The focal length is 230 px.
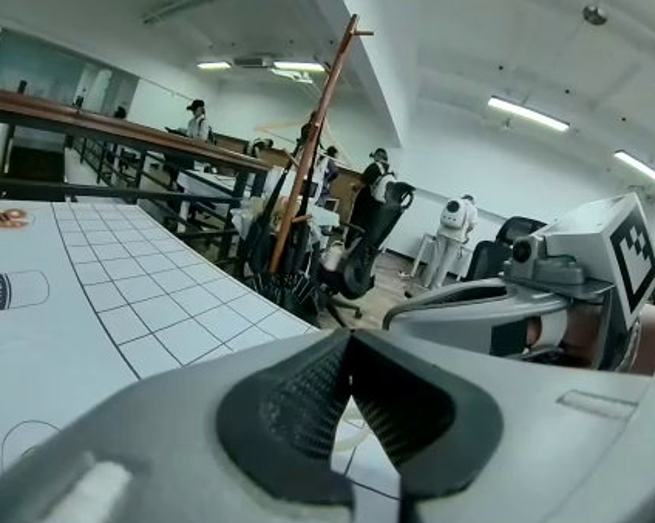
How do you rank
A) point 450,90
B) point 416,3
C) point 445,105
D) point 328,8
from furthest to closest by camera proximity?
point 445,105 → point 450,90 → point 416,3 → point 328,8

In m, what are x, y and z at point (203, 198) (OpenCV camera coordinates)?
(-0.555, -0.263, 0.953)

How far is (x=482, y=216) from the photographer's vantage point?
3.658m

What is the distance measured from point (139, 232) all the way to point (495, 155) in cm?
484.2

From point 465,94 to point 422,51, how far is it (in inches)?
42.29

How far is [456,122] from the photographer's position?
3.456 meters

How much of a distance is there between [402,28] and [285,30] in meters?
2.422

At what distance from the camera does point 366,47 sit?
1.367 meters

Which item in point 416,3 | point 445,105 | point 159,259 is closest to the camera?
point 159,259

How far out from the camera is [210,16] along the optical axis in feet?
8.701

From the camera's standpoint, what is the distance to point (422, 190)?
3.958 meters

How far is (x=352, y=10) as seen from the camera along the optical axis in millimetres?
995

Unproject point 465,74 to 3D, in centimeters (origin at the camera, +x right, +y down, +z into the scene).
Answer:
(205.1, -271.0, 242.1)

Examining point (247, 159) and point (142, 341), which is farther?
point (247, 159)

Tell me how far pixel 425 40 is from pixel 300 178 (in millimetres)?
3373

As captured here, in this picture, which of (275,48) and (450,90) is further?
(275,48)

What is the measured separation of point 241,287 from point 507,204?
4.598 meters

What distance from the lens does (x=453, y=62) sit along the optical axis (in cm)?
240.1

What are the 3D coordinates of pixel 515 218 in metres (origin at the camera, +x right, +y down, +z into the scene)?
(1.050, -0.205, 1.066)

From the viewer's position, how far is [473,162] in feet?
11.525

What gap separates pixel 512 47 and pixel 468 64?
763 millimetres

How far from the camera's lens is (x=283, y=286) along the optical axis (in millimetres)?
890

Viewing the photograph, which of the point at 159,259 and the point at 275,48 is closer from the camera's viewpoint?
the point at 159,259
